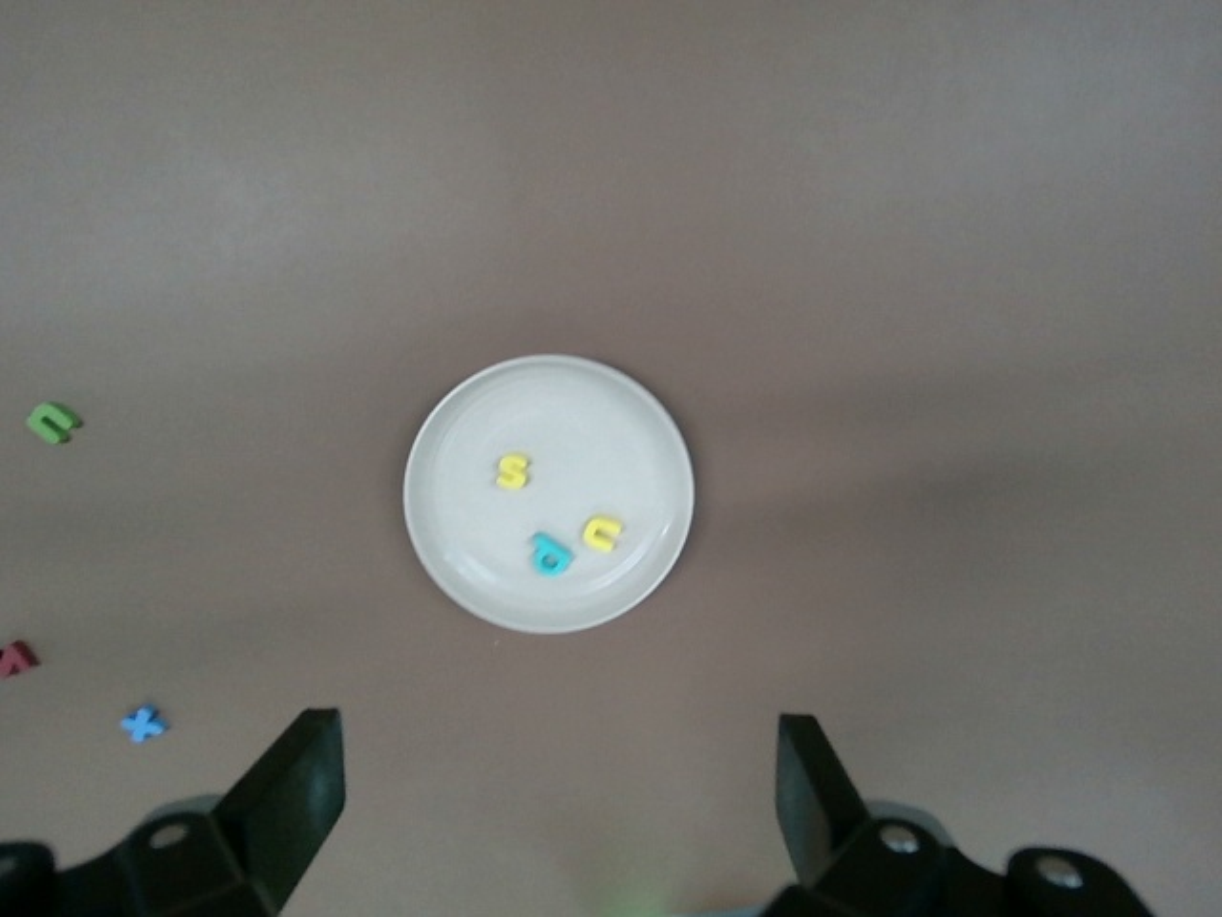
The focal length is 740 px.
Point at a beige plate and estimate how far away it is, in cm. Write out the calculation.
Location: (478, 572)
Opposite edges: (403, 494), (695, 494)
Apparent span = 695 - 403 = 292 px
Actual span ≈ 20.0 cm
Depth = focal length · actual span / apparent span = 740 · 20.0 / 292 = 50.7 cm
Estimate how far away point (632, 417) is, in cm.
51.0
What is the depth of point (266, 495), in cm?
52.4
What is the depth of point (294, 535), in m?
0.532
